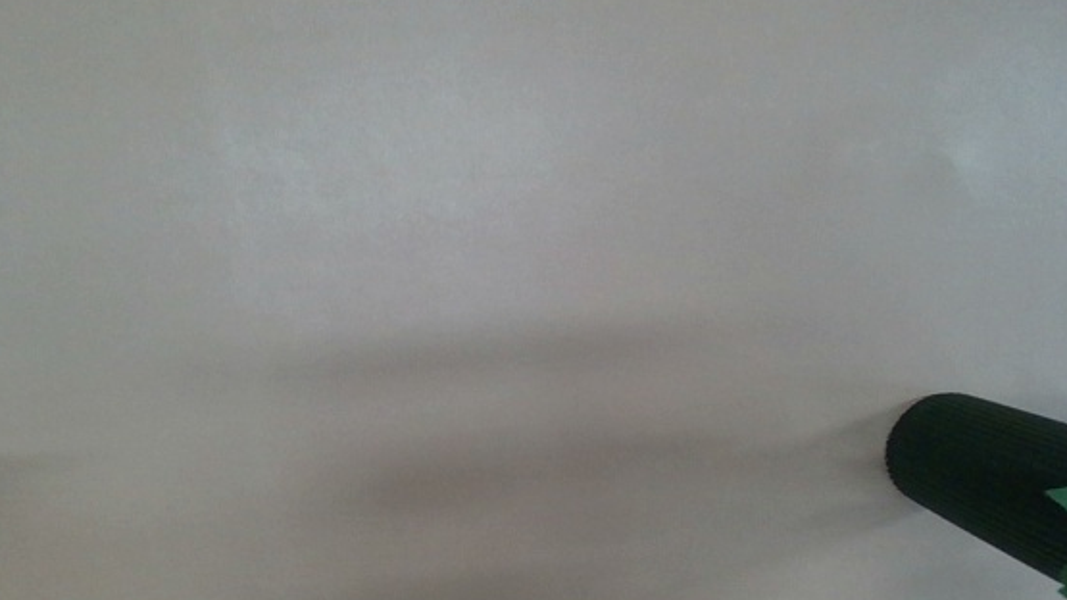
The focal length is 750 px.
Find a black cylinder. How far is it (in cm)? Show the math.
Pixel: (981, 472)
Endpoints: (978, 537), (1054, 421)
Apparent span = √((1054 − 978)² + (537 − 421)²) = 139 px
Actual span ≈ 9.1 cm
Distance from the camera = focal length × actual span / apparent span = 750 × 9.1 / 139 = 49.1 cm
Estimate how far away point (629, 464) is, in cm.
59.2
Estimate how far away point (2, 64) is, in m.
0.513
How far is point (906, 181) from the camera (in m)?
0.565
